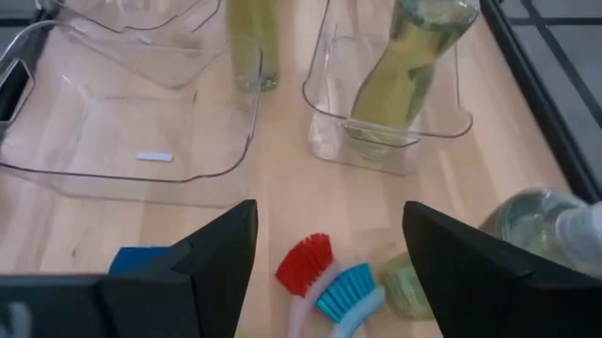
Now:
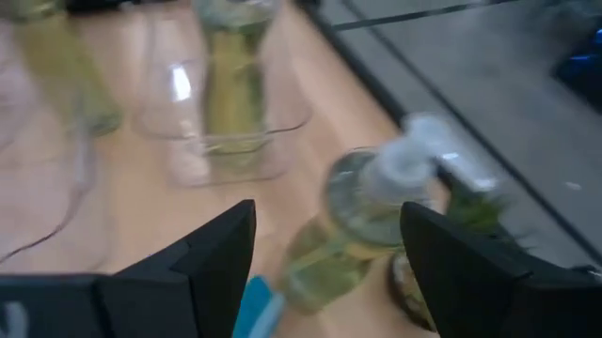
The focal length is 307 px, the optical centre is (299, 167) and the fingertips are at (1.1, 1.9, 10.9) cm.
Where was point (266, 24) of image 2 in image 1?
[466, 28]
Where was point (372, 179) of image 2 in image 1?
[571, 231]
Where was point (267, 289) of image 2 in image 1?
[372, 279]
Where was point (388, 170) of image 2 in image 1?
[598, 229]
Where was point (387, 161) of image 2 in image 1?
[596, 220]
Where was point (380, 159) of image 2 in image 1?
[588, 215]
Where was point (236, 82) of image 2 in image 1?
[410, 76]
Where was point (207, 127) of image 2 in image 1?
[354, 109]
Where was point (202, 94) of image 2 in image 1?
[367, 79]
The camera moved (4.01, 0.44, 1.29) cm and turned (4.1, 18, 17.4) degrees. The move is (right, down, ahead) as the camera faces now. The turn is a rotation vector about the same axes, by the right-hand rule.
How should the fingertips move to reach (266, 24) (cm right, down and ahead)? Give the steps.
In image 1: (466, 28)
Lens distortion: small
With the camera's turn undone = (466, 28) rotated by (-4.1, -18, -17.4) degrees = (316, 40)
Disparity in x = 316 − 266 = 50 px
Pixels from centre = 316 − 299 = 17 px
Depth = (focal length × move right − pixels from centre × move ahead) / disparity = (307 × 4.01 − 17 × 1.29) / 50 = (1231.07 − 21.93) / 50 = 1209.14 / 50 = 24.2 cm
Right of the camera = (x − centre x) × depth / focal length = (266 − 299) × 24.2 / 307 = -2.6 cm
Down from the camera = (y − centre y) × depth / focal length = (24 − 167) × 24.2 / 307 = -11.3 cm
Offset = (right, down, depth) − fingertips = (-2.6, -11.3, 24.2) − (1.1, 1.9, 10.9) = (-3.7, -13.2, 13.3) cm
Between the fingers? no
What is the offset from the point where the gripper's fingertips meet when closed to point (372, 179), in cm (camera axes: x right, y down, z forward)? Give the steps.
In image 1: (571, 231)
Lens distortion: small
With the camera's turn undone = (571, 231) rotated by (-4.1, -18, -17.4) degrees = (443, 183)
Disparity in x = 443 − 372 = 71 px
Pixels from centre = 443 − 299 = 144 px
Depth = (focal length × move right − pixels from centre × move ahead) / disparity = (307 × 4.01 − 144 × 1.29) / 71 = (1231.07 − 185.76) / 71 = 1045.31 / 71 = 14.7 cm
Right of the camera = (x − centre x) × depth / focal length = (372 − 299) × 14.7 / 307 = 3.5 cm
Down from the camera = (y − centre y) × depth / focal length = (179 − 167) × 14.7 / 307 = 0.6 cm
Offset = (right, down, depth) − fingertips = (3.5, 0.6, 14.7) − (1.1, 1.9, 10.9) = (2.4, -1.3, 3.8) cm
Between the fingers? no
